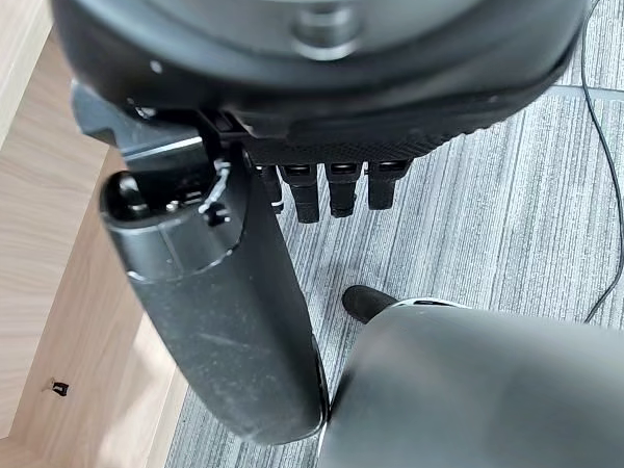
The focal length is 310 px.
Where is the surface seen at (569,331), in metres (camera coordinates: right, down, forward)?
(0.050, 0.019, 0.061)

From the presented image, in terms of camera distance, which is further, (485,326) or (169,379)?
(169,379)

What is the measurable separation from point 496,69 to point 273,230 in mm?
49

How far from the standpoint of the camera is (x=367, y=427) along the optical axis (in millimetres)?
79

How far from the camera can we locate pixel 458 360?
0.220ft

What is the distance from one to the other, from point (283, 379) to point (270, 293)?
0.082ft

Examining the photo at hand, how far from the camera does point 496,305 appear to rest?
0.519 m

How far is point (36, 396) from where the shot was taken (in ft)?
1.905

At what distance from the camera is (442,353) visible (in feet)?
0.241

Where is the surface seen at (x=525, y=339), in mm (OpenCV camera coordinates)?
(41, 20, 61)

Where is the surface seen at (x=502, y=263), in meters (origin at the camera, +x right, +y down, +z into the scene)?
(0.318, 0.050, 0.531)

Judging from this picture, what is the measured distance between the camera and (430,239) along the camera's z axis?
0.563 meters

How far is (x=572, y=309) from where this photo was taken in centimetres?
49.6

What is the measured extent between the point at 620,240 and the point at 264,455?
27.14 inches

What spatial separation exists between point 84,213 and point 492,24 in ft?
2.535

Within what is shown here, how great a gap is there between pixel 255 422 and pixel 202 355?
0.097 feet

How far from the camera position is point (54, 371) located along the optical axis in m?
0.584

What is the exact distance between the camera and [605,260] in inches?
19.76

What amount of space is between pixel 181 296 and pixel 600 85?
0.775 m

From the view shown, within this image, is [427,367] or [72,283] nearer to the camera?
[427,367]

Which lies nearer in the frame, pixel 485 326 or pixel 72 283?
pixel 485 326
